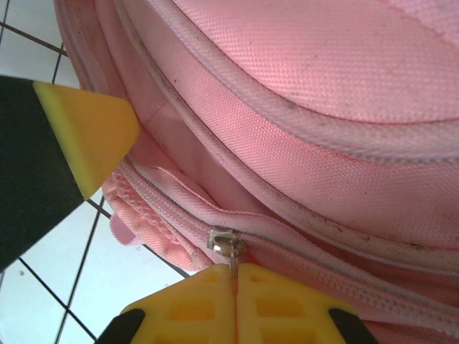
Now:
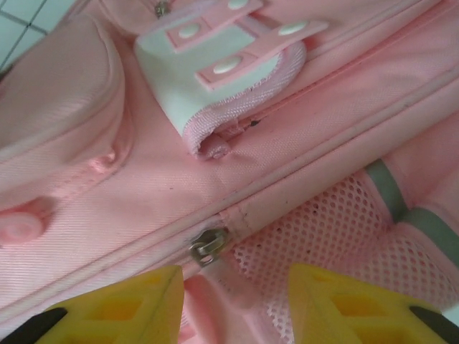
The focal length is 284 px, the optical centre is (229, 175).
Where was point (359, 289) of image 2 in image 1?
on the gripper
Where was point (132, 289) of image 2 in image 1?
on the gripper
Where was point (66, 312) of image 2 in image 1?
on the gripper
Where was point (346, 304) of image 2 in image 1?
on the gripper
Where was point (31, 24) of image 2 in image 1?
out of view
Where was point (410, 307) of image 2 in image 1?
on the gripper
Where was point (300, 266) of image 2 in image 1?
on the gripper
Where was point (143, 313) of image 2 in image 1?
on the gripper
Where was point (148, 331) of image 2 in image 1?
on the gripper
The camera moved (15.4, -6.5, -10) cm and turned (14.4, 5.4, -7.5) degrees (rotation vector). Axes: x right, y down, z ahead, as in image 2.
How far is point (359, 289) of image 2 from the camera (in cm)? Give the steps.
In image 1: it moves with the camera, so can't triangulate
Estimated depth ≈ 7.1 cm
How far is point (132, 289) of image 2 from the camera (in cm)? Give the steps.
In image 1: it moves with the camera, so can't triangulate
Estimated depth ≈ 7.4 cm
